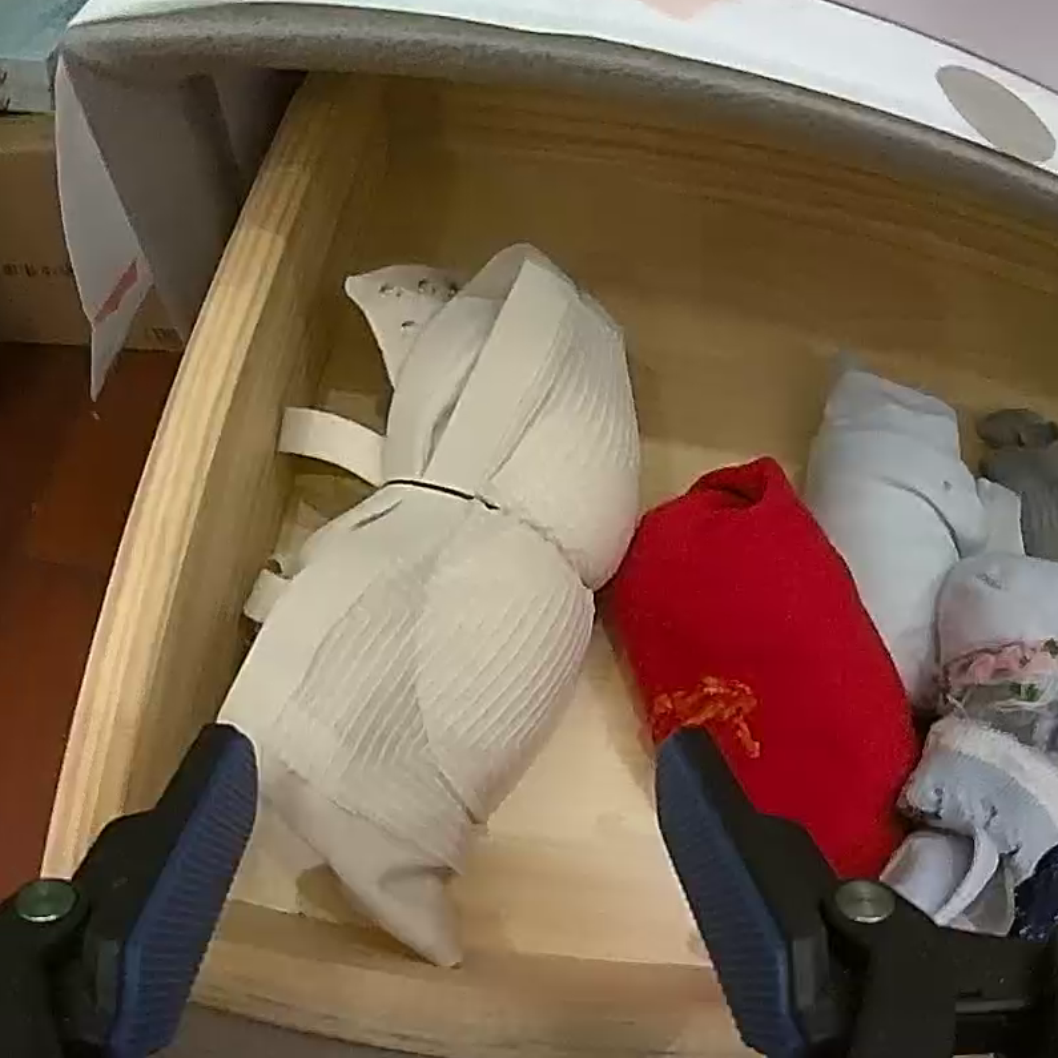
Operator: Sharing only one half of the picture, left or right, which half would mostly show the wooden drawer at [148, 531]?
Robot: left
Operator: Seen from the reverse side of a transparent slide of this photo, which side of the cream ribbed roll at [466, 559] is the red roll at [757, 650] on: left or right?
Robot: left
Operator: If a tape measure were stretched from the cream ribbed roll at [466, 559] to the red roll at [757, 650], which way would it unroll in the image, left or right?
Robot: right
